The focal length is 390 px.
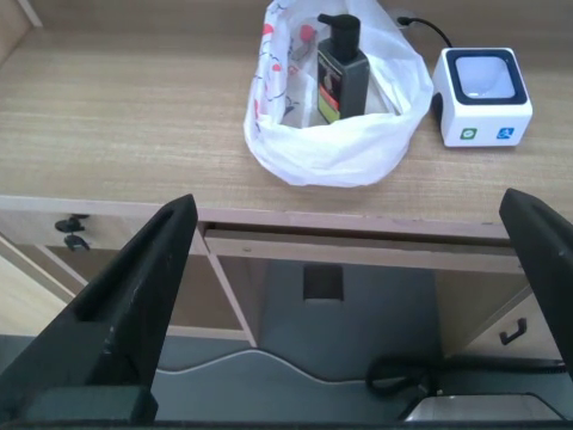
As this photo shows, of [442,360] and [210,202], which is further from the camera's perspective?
[442,360]

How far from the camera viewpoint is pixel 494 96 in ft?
1.44

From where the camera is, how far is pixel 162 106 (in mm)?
523

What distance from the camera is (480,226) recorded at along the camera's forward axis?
412mm

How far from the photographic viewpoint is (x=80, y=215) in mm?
487

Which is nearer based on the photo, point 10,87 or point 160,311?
point 160,311

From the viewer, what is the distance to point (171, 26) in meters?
0.63

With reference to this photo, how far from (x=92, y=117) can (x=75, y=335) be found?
1.657ft

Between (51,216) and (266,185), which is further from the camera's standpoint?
(51,216)

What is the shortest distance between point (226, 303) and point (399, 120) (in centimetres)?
73.4

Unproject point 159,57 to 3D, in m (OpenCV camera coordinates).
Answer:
(-0.183, -0.228, 0.583)

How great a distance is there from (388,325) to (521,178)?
70.6 centimetres

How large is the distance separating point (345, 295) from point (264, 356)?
0.923 feet

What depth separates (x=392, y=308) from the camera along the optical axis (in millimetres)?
1084

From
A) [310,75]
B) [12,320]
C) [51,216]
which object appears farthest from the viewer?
[12,320]

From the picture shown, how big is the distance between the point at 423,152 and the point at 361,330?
706 mm

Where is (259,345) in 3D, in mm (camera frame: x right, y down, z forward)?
(-69, 349, 1042)

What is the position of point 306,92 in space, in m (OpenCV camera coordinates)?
(0.027, -0.162, 0.523)

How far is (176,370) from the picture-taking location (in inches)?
40.00

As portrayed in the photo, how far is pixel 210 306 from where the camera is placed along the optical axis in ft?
3.20

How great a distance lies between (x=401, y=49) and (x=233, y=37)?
26.1cm

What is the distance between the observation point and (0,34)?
0.58 metres

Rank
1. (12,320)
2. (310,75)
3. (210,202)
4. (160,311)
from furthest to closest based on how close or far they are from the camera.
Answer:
(12,320) > (310,75) > (210,202) > (160,311)
